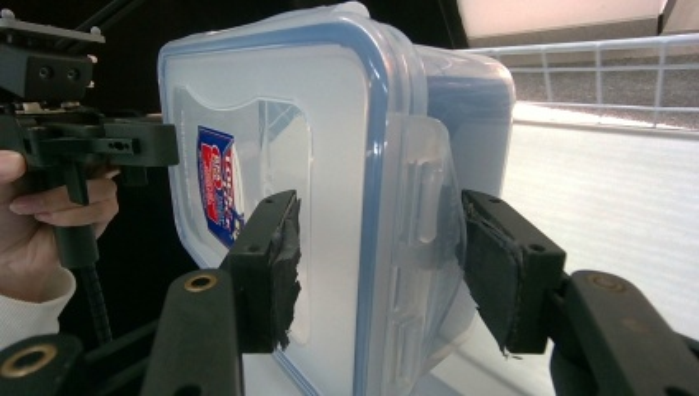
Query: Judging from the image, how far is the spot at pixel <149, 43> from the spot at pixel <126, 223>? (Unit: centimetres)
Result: About 55.6 centimetres.
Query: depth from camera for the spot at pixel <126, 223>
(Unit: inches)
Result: About 44.5 inches.
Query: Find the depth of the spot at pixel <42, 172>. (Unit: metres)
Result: About 0.238 metres.
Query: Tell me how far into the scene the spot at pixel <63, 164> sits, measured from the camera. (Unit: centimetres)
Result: About 20.8 centimetres.
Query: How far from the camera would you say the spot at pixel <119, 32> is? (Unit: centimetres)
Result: About 99.0 centimetres.
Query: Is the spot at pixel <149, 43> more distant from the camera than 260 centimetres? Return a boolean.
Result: False
